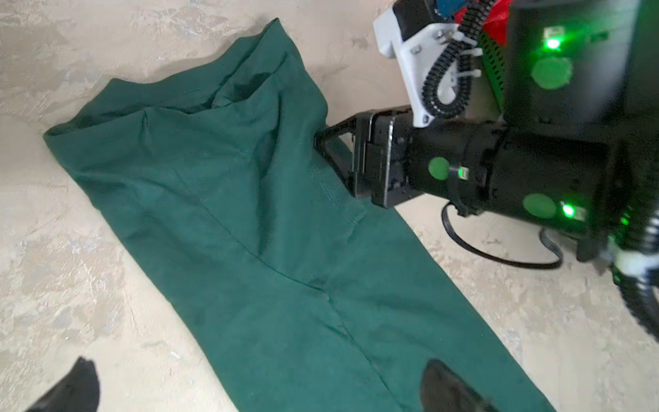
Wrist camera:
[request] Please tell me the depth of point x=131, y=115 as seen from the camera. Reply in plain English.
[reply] I'd estimate 10.3 inches.
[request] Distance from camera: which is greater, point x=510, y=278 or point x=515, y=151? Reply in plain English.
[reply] It's point x=510, y=278.
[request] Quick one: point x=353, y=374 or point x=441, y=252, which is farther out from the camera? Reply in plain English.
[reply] That's point x=441, y=252.
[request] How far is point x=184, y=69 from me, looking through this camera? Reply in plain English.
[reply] 12.0 inches, roughly.
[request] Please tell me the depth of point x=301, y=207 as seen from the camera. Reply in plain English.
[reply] About 12.6 inches from the camera.
